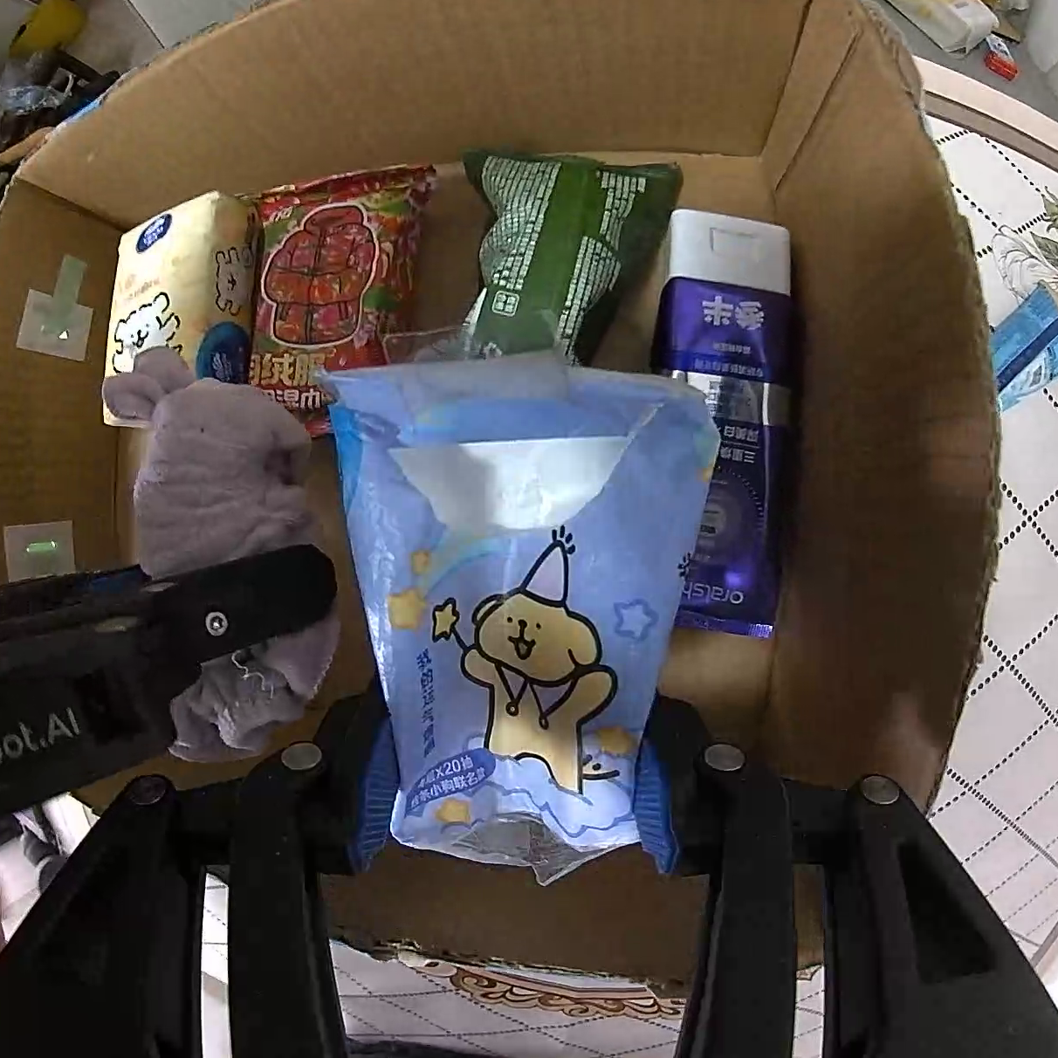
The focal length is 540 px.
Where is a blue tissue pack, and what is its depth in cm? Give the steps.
Location: (525, 500)
Edge pixels: (371, 637), (679, 593)
Size in pixels = √((679 − 371)² + (637 − 593)²) = 311 px
Real size ≈ 5.0 cm
Distance from the camera = focal length × real size / size in pixels = 540 × 5.0 / 311 = 8.7 cm
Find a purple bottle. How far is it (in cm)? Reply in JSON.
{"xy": [724, 323], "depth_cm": 14.7}
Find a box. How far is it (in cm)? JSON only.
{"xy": [773, 90], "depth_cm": 12.1}
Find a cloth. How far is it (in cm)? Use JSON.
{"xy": [220, 492], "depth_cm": 10.9}
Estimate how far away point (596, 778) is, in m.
0.087
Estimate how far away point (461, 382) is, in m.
0.078
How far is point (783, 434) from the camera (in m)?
0.153
